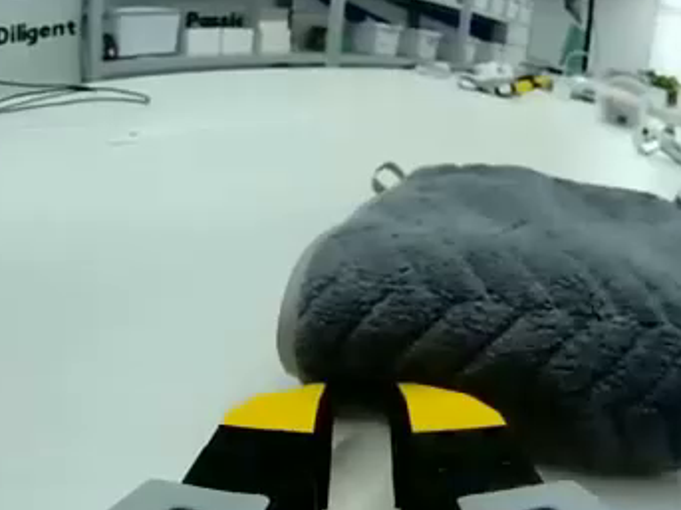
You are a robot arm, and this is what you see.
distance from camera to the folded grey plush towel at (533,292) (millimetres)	115
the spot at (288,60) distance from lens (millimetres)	2426
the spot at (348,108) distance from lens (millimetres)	682
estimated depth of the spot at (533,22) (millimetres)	4716
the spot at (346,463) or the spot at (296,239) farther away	spot at (296,239)
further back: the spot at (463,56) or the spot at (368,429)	spot at (463,56)
